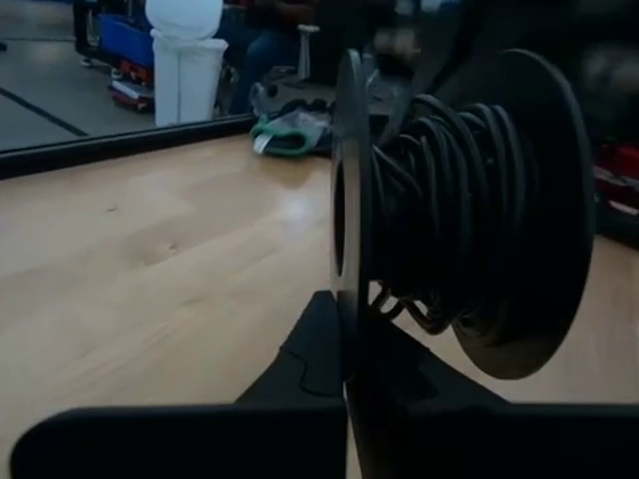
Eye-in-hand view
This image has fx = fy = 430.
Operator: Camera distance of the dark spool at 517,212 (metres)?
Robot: 0.095 metres.
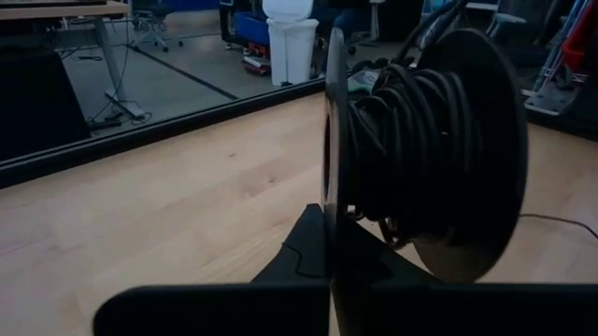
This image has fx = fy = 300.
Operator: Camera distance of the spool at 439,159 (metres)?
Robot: 0.091 metres.
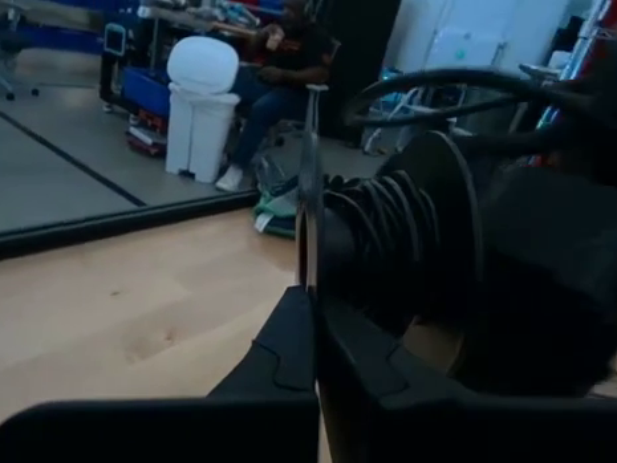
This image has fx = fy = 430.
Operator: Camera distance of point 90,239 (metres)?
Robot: 0.415 metres.
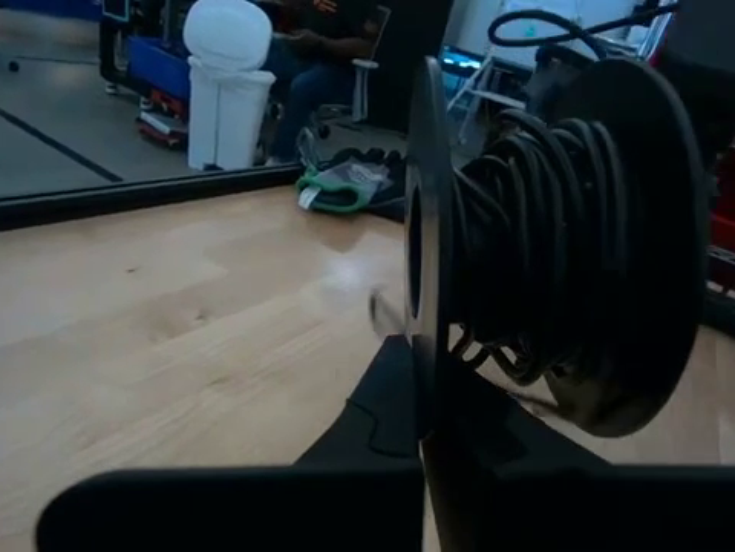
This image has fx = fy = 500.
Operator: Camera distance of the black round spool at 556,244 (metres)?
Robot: 0.102 metres.
